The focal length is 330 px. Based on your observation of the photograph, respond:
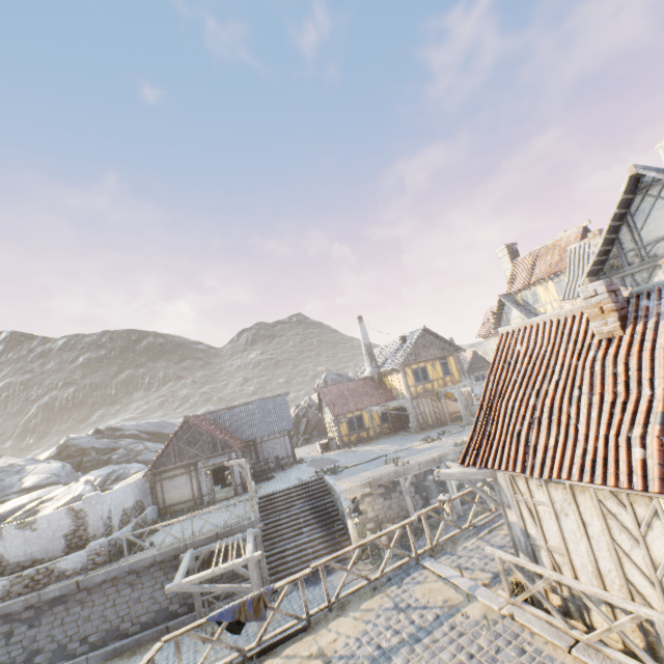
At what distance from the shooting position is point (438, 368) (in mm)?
30859

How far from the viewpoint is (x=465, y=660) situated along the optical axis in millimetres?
6297

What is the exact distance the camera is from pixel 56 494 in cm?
2141

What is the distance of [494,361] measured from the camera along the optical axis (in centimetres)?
955

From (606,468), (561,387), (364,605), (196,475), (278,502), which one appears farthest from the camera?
(196,475)

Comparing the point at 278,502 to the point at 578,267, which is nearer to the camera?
the point at 578,267

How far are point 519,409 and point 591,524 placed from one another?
2.51 meters

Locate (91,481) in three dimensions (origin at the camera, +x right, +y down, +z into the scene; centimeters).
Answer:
(-1663, 1038, 2298)

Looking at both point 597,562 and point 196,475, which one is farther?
point 196,475

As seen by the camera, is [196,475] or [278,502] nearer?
[278,502]

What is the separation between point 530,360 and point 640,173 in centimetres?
783

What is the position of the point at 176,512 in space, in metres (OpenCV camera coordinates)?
(-10.02, 11.62, 21.44)

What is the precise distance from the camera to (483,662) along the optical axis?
243 inches

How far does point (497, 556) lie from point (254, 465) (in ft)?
73.7

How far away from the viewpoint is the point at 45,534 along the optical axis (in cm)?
1593

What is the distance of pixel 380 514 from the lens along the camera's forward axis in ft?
60.4

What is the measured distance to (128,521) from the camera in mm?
18797

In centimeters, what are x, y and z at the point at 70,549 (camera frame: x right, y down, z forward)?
(-1264, 1049, 1602)

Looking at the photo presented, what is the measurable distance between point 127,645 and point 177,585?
5.24 metres

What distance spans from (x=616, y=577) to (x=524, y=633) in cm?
228

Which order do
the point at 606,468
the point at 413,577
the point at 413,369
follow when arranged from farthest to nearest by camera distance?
the point at 413,369
the point at 413,577
the point at 606,468

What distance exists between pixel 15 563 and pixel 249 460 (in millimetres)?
14800

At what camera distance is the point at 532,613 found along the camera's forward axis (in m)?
6.80
